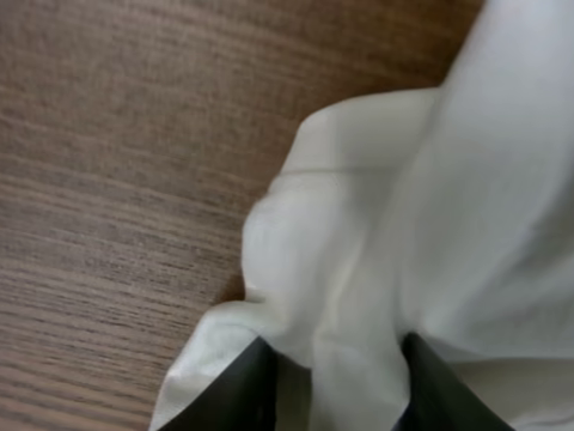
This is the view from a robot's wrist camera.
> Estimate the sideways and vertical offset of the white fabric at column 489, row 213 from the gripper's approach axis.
33 mm to the right, 35 mm up
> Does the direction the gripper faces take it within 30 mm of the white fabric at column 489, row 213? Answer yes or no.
no
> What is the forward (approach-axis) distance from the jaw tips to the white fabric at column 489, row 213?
6 mm
